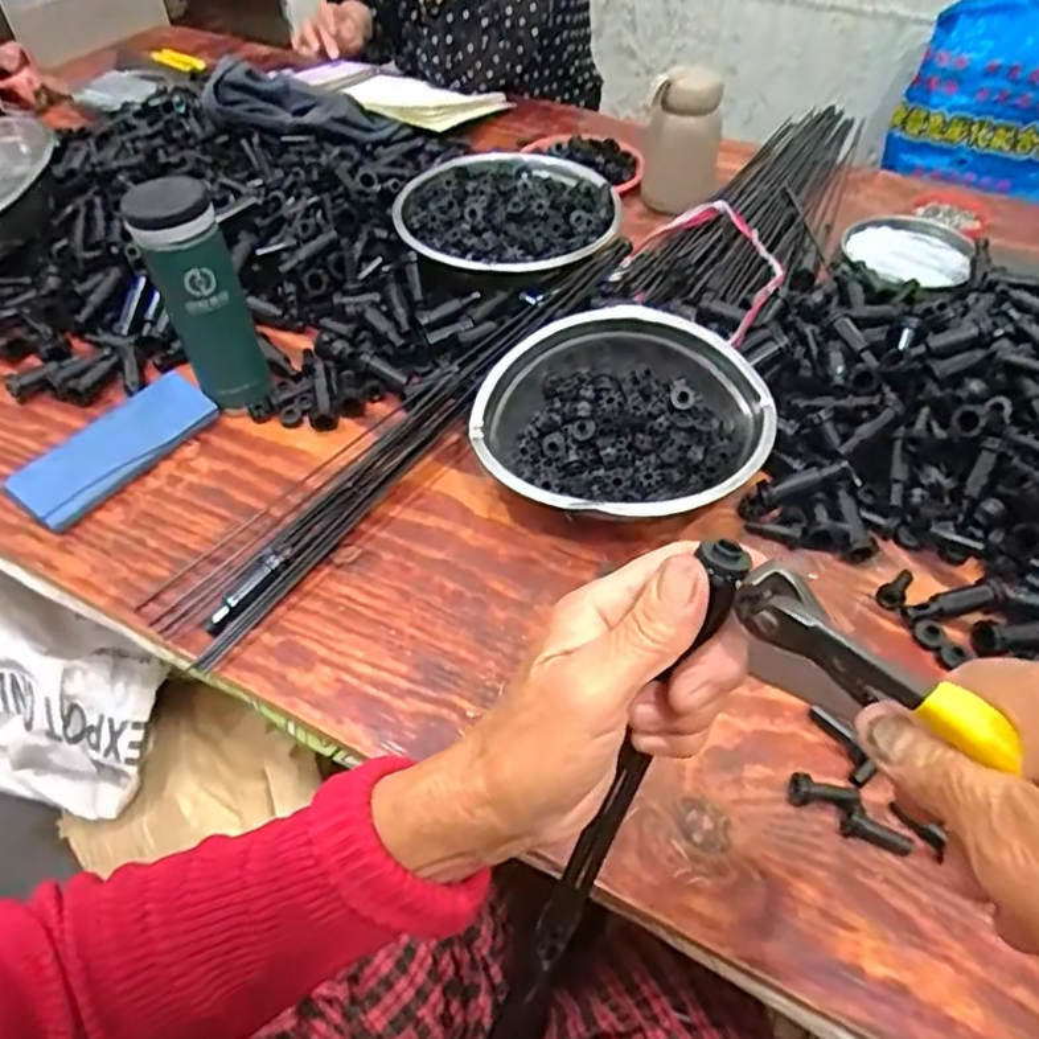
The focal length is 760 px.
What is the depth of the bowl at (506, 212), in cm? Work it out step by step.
Edge pixels: (392, 212), (620, 212)
Real size: about 23.3 cm
Size in the image = 620 - 392 = 228 px
Distance from the camera = focal length * real size / size in the image = 760 * 23.3 / 228 = 77.7 cm
